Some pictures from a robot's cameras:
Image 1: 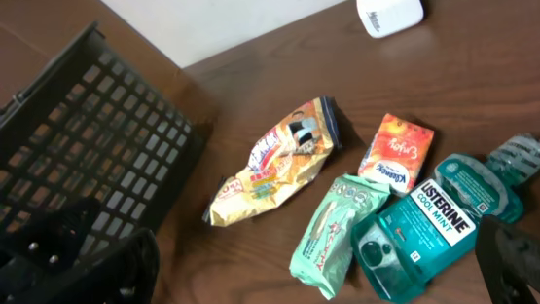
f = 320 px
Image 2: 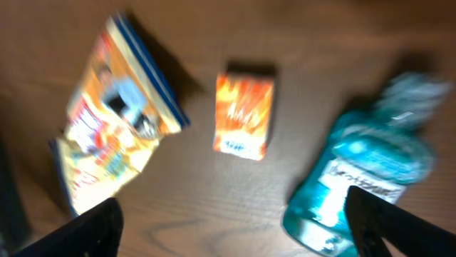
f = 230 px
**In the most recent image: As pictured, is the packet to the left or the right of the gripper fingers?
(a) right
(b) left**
b

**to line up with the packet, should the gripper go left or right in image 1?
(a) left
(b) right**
b

